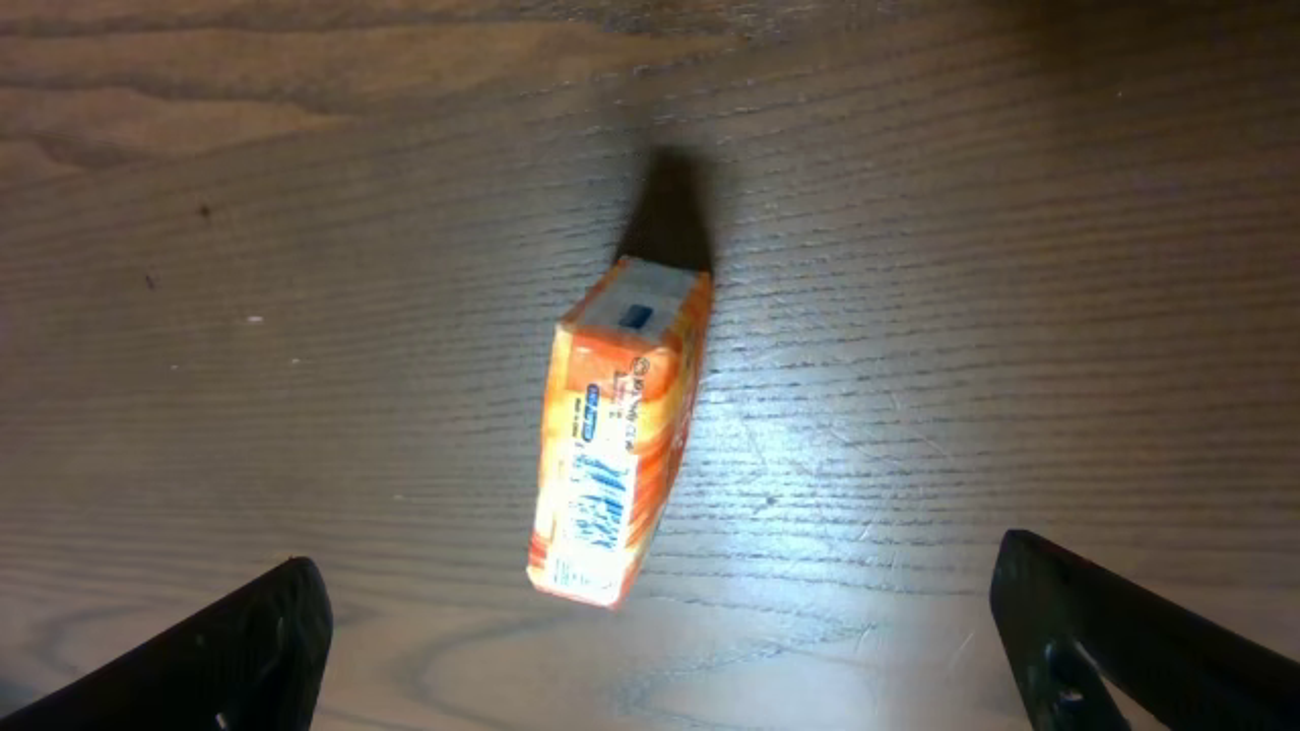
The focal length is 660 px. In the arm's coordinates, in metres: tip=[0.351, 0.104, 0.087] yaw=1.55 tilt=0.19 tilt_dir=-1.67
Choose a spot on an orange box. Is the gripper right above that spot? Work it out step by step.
Orange box: pixel (630, 336)
Where the gripper would land: (707, 372)
Offset right in the image ≈ -0.012 m
Offset up in the image ≈ 0.022 m
Image right, in the arm's axes = (cos(yaw), sin(yaw)) = (cos(1.55), sin(1.55)) = (0.021, 1.000)
Image up, in the arm's axes = (-sin(yaw), cos(yaw)) = (-1.000, 0.021)
Move = offset right · image right + offset up · image up = -0.012 · (0.021, 1.000) + 0.022 · (-1.000, 0.021) = (-0.022, -0.012) m
Goal = tip + move = (0.351, 0.104) + (-0.022, -0.012) = (0.329, 0.092) m
Length of the move = √((-0.022)² + (-0.012)²) = 0.025 m
Lined up (within 0.02 m)? 0.025 ≥ 0.02, so no
